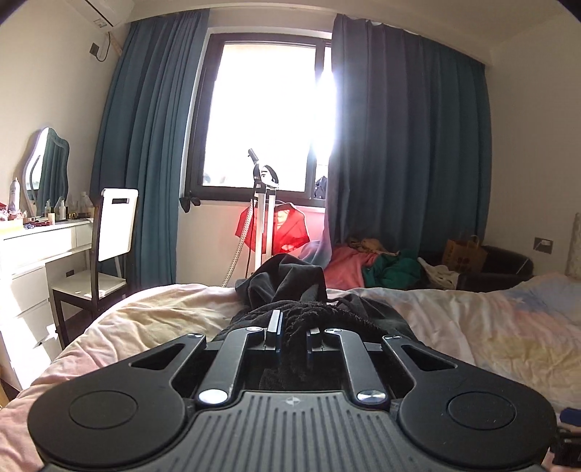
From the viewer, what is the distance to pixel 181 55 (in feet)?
4.92

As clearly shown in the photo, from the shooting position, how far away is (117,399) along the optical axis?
0.05 meters

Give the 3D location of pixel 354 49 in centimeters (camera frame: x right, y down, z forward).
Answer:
(44.7, -147.8, 153.2)

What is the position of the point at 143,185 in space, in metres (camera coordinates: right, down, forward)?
(-1.037, -0.477, 1.658)

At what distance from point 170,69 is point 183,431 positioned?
219.4 centimetres

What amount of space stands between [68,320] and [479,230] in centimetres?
323.2

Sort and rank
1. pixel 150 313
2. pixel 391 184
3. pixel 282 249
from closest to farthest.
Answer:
pixel 150 313
pixel 282 249
pixel 391 184

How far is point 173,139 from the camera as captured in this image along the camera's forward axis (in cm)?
162.7

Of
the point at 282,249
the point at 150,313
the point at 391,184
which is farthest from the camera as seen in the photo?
the point at 391,184

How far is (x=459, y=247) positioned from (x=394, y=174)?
686mm

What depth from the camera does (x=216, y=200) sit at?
1840 millimetres

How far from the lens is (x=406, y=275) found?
1.35 m

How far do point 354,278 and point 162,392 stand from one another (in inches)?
56.27

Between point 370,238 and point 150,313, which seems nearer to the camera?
point 150,313

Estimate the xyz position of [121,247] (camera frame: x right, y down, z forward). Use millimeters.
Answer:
(-942, -37, 1293)

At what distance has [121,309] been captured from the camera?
0.54 metres

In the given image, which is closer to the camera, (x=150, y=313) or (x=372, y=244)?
(x=150, y=313)

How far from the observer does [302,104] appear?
183.8 cm

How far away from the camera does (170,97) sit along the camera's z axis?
5.108 feet

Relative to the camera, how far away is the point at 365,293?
77.3 cm

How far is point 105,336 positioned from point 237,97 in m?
1.93

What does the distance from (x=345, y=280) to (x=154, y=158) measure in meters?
1.48

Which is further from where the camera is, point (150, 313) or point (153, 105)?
point (153, 105)
